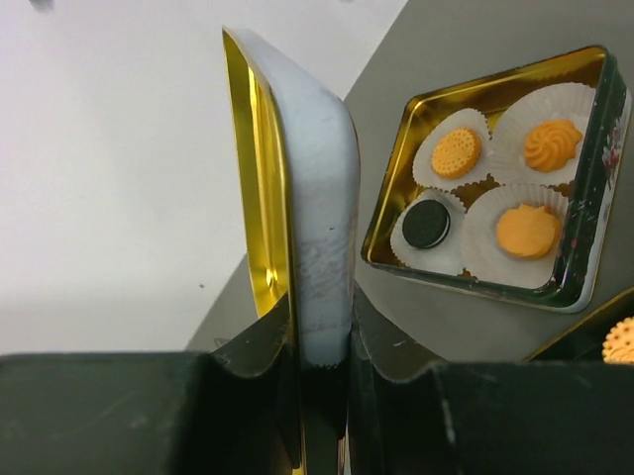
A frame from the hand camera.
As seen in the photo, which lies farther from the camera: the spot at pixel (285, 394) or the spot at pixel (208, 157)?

the spot at pixel (208, 157)

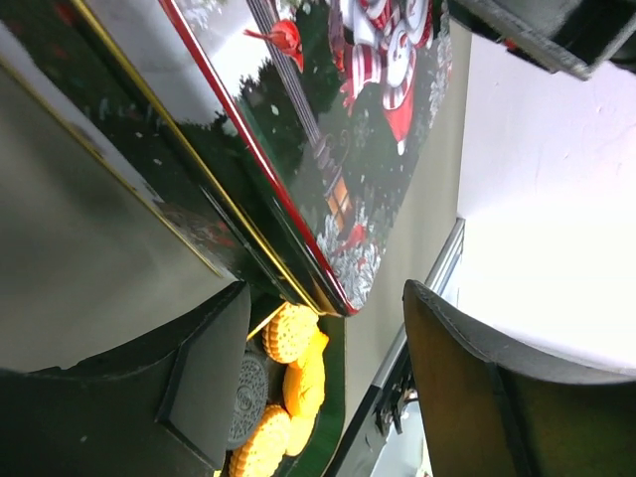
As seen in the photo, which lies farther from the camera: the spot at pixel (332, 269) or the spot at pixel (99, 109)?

the spot at pixel (332, 269)

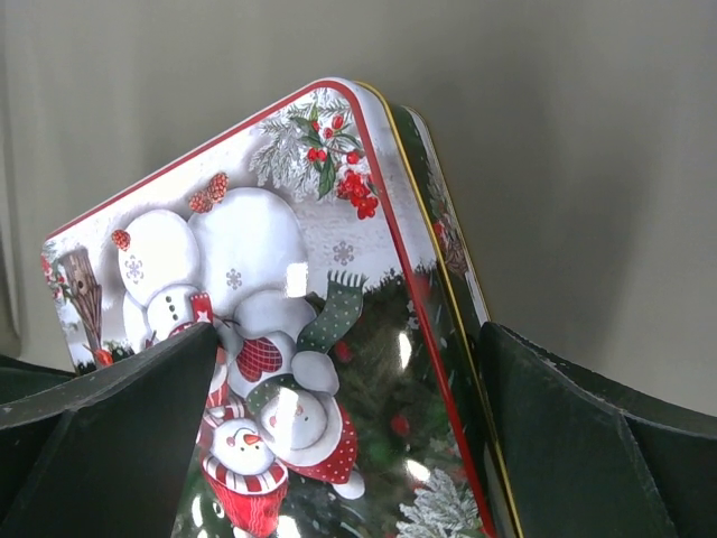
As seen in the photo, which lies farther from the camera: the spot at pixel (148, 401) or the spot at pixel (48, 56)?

the spot at pixel (48, 56)

